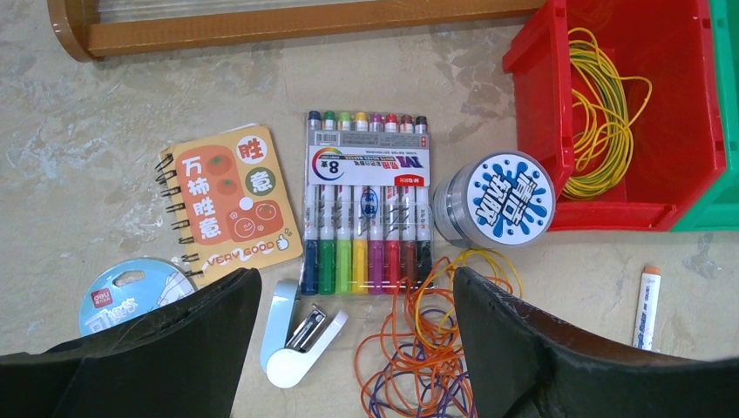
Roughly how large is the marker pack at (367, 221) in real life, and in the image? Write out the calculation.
Actual size ~ 13.9 cm
Opposite edges: (366, 293), (371, 112)
Apparent size = sqrt((371 - 366)**2 + (293 - 112)**2) = 181 px
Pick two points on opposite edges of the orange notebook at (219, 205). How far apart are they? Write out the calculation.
Actual size ~ 7.9 cm
Opposite edges: (177, 219), (284, 186)
Apparent size = sqrt((284 - 177)**2 + (219 - 186)**2) = 112 px
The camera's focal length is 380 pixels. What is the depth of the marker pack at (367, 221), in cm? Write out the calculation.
Depth = focal length * actual size / apparent size = 380 * 13.9 / 181 = 29.2 cm
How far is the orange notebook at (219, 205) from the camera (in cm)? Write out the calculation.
Depth = focal length * actual size / apparent size = 380 * 7.9 / 112 = 26.8 cm
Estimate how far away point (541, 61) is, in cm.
27.1
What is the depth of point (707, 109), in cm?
25.3
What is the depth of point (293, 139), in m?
0.295
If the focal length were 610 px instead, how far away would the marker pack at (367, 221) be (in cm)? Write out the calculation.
Depth = focal length * actual size / apparent size = 610 * 13.9 / 181 = 46.8 cm
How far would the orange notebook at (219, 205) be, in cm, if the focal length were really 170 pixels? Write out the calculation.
Depth = focal length * actual size / apparent size = 170 * 7.9 / 112 = 12.0 cm
